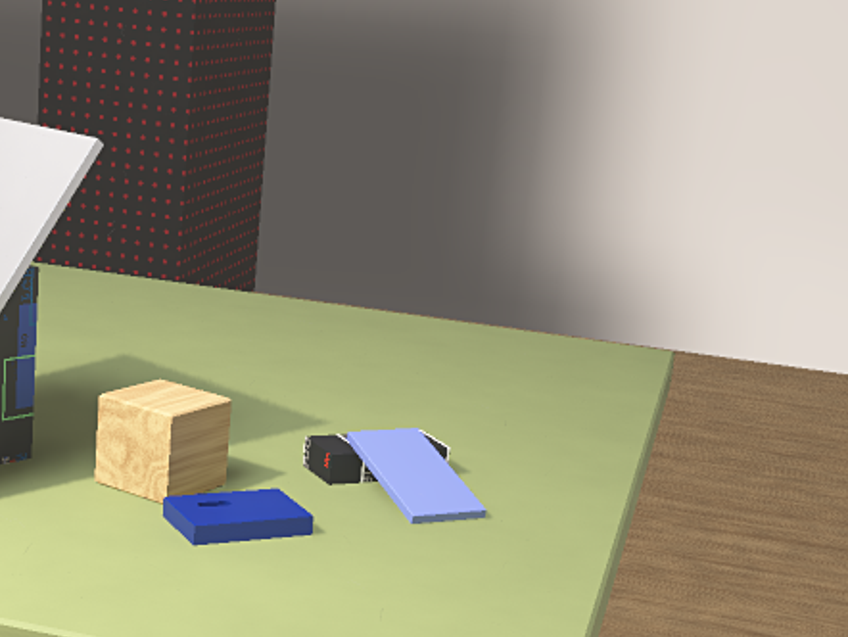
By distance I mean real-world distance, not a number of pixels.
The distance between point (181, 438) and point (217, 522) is 0.062 m.
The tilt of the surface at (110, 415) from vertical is 0°.
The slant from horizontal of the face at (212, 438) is 90°.
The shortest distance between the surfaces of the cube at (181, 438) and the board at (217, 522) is 0.012 m.
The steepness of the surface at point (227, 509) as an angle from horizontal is 2°.
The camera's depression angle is 12°.
